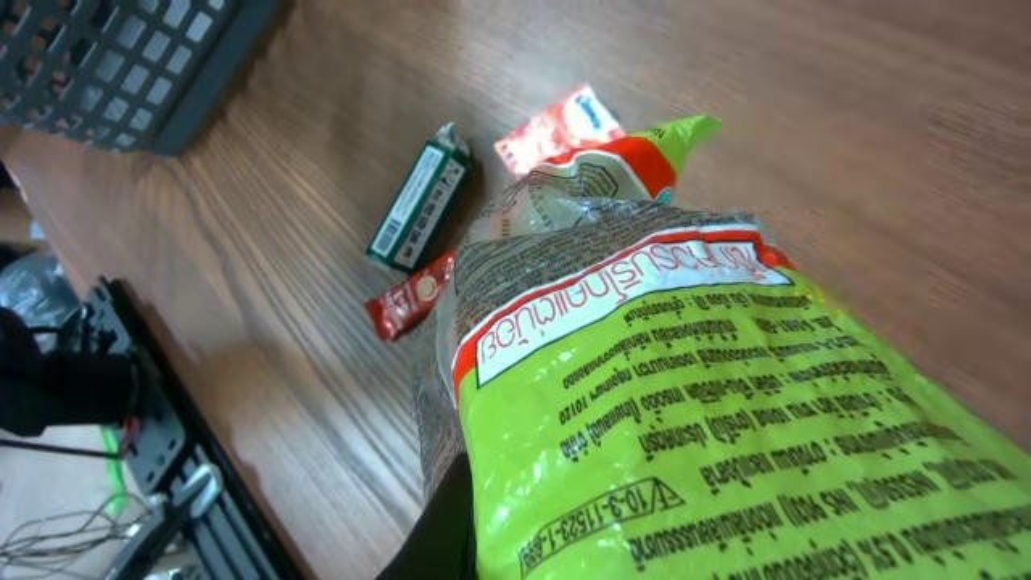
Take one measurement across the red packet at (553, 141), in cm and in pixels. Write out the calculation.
True span ≈ 7.8 cm
Endpoints: (508, 171), (605, 108)
Span in pixels = sqrt((605 - 508)^2 + (171 - 108)^2) = 116 px
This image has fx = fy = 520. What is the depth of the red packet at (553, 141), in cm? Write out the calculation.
Depth = focal length * true span / span in pixels = 520 * 7.8 / 116 = 35.0 cm
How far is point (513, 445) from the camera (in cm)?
7.1
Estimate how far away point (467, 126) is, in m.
0.394
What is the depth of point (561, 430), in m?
0.068
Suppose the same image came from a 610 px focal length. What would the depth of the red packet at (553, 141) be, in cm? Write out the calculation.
Depth = focal length * true span / span in pixels = 610 * 7.8 / 116 = 41.0 cm
